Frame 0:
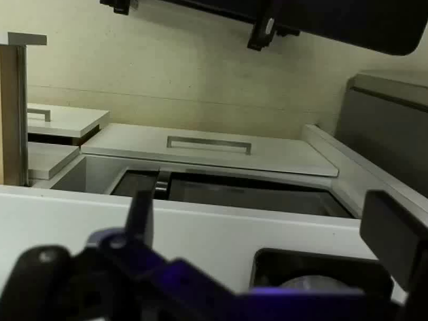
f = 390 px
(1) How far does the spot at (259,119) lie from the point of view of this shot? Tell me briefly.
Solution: Looks like 1522 millimetres.
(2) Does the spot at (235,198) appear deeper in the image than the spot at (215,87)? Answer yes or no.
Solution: no
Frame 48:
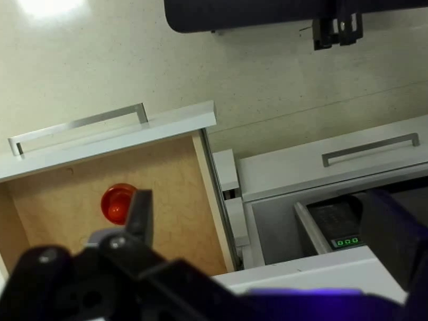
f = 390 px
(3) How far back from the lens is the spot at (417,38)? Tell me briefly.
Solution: 1361 millimetres, roughly.
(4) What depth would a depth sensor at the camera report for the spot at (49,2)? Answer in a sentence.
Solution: The spot at (49,2) sits about 1342 millimetres away.
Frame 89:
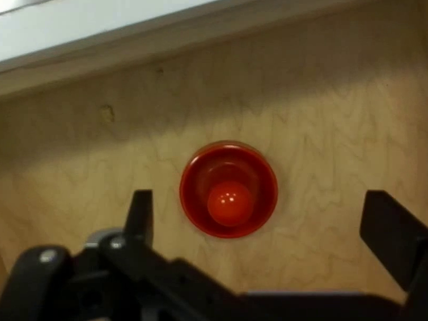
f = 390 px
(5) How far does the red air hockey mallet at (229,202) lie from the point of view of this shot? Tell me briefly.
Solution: Maybe 271 millimetres.
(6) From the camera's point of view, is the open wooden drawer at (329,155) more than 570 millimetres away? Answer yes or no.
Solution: no
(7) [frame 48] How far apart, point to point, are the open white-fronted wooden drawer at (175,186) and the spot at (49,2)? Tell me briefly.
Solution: Around 1023 millimetres.
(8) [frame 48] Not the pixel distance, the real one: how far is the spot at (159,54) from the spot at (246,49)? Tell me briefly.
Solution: About 313 millimetres apart.
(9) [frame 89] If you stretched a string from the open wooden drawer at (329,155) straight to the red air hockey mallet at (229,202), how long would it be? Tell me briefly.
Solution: Close to 97 millimetres.
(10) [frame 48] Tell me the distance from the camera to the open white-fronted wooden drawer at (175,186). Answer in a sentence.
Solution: Its depth is about 701 millimetres.
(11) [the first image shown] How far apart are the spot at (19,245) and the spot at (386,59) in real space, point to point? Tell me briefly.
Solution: Around 1376 millimetres, point to point.
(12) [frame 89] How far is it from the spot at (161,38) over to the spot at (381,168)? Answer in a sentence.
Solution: It's about 211 millimetres.
